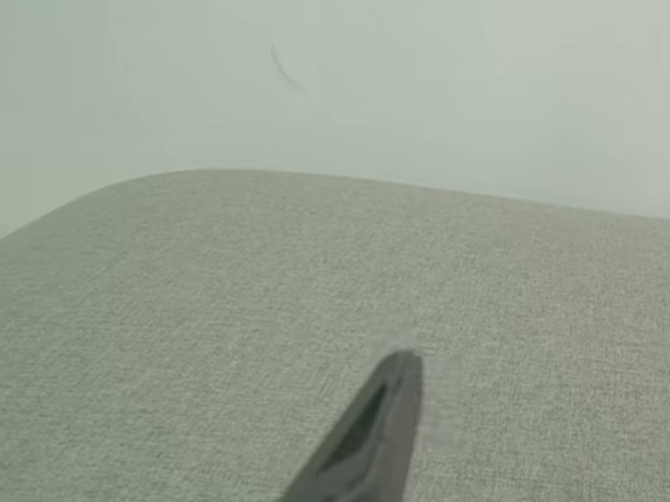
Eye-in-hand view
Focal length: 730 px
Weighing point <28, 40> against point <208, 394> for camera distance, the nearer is point <208, 394>.
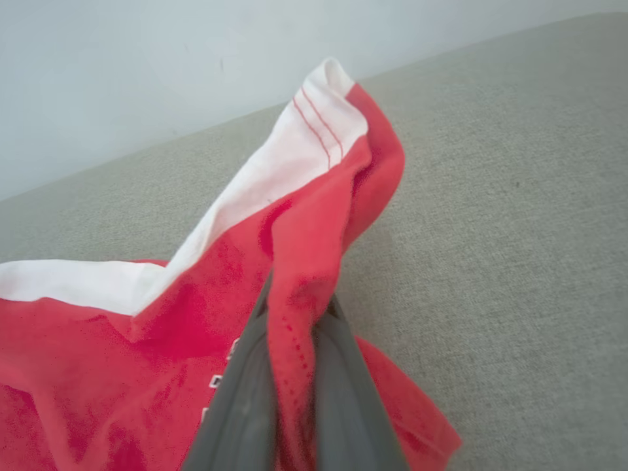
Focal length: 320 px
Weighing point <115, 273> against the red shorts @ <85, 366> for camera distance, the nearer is the red shorts @ <85, 366>.
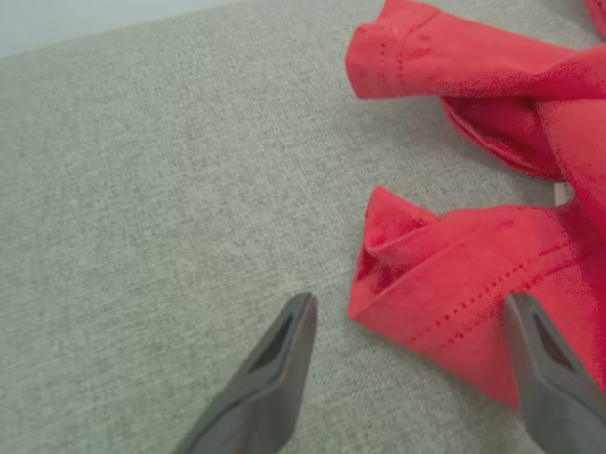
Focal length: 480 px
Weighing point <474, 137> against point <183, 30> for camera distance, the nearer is point <474, 137>.
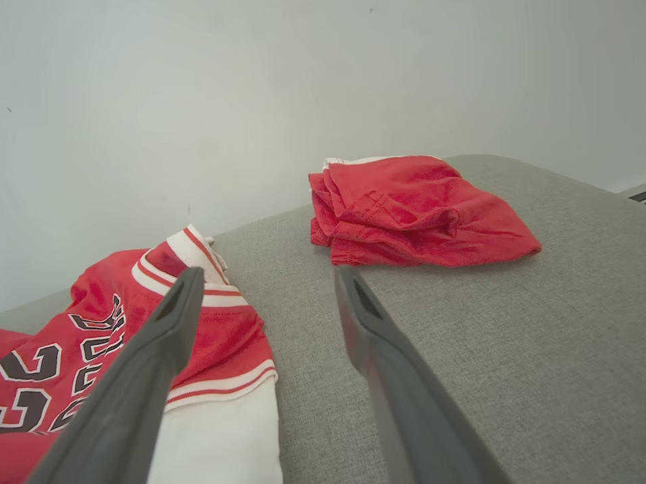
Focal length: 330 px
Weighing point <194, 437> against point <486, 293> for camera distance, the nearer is point <194, 437>.
